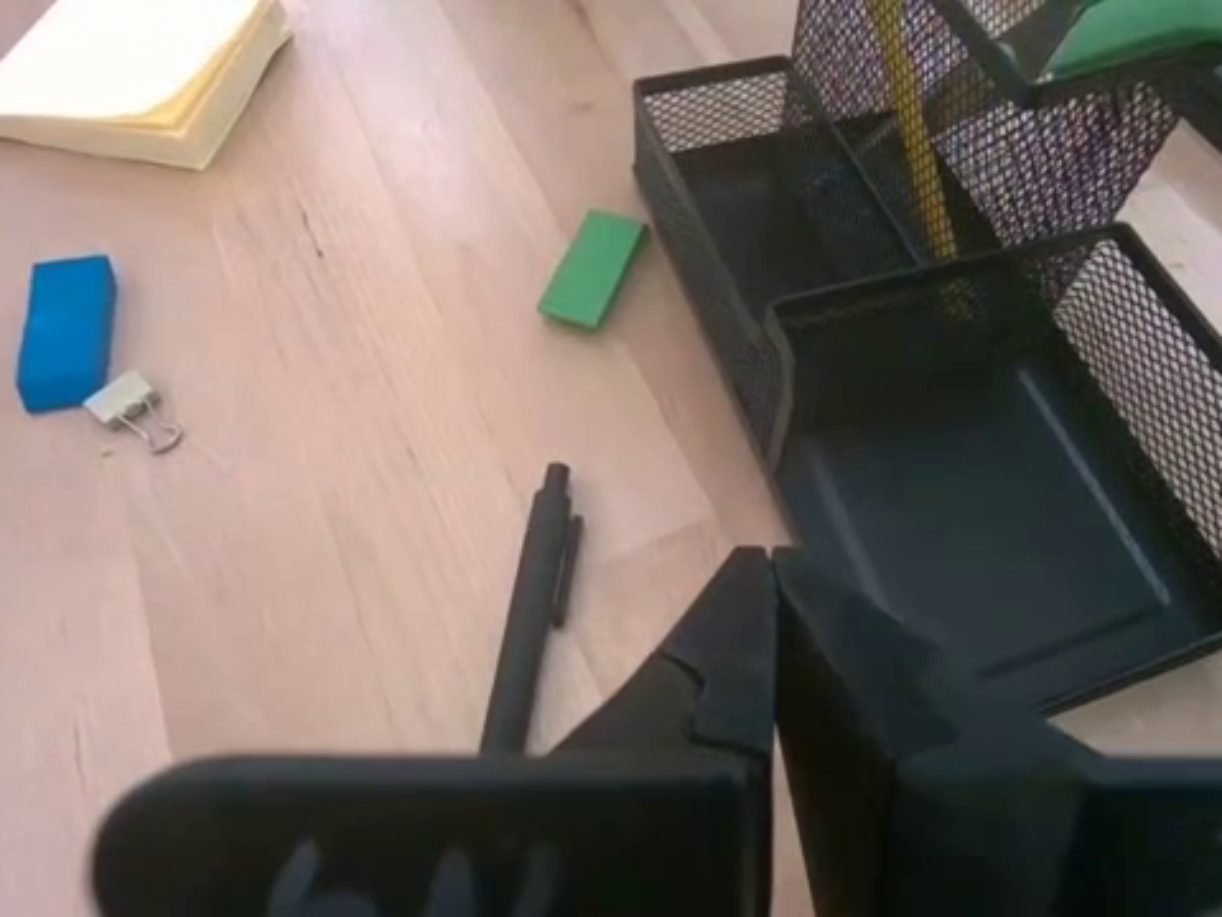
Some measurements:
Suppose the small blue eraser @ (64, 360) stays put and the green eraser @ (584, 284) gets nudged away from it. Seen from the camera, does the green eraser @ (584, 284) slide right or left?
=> Right
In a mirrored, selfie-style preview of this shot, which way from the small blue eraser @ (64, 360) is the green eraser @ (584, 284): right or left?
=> Left
